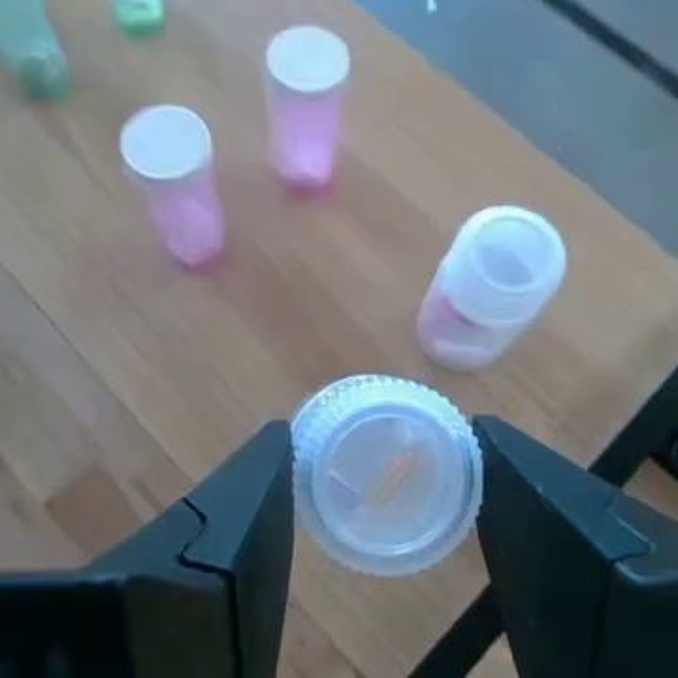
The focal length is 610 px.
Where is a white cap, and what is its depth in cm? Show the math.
Pixel: (388, 468)
Edges: (387, 377), (387, 575)
Apparent size = 575 - 377 = 198 px
Physical size ≈ 3.2 cm
Depth = focal length * physical size / apparent size = 610 * 3.2 / 198 = 9.9 cm
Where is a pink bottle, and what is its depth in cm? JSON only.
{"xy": [162, 138], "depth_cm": 18.6}
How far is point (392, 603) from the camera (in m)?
0.33
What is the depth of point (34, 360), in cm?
36.5
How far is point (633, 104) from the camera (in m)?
1.52
